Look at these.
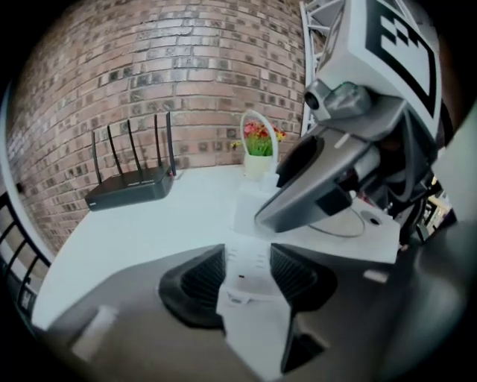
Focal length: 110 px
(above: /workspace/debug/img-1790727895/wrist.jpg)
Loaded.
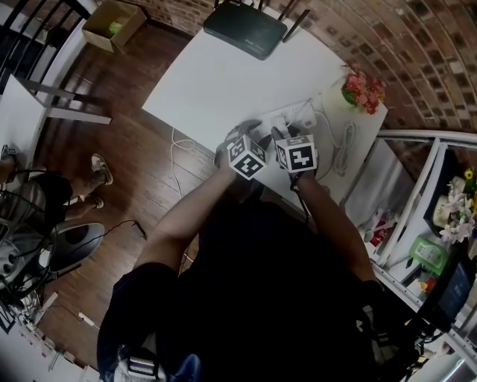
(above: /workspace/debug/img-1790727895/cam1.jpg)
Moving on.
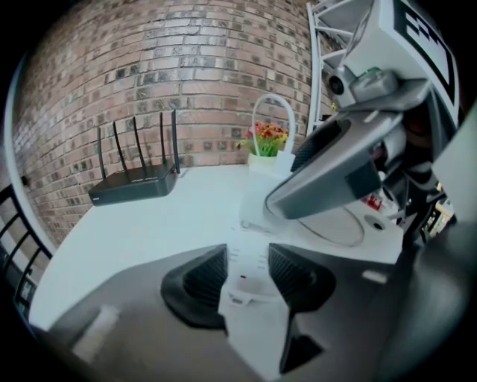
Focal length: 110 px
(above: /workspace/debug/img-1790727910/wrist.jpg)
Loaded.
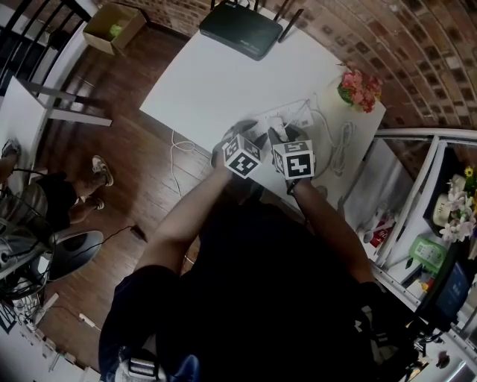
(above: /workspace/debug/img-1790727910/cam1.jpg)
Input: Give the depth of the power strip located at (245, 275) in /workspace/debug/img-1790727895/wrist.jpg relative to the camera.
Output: Maybe 10.8 cm.
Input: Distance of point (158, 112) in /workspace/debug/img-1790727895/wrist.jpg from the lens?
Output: Somewhere near 31.4 cm.
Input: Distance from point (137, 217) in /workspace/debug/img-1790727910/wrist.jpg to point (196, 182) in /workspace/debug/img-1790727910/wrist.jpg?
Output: About 18.4 cm, straight-line.
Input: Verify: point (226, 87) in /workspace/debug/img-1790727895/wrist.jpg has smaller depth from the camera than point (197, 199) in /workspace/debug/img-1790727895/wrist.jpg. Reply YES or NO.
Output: NO
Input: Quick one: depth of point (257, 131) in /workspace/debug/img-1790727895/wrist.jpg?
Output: Around 30.5 cm.
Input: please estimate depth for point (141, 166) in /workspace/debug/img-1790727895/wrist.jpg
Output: The depth is 37.0 cm.
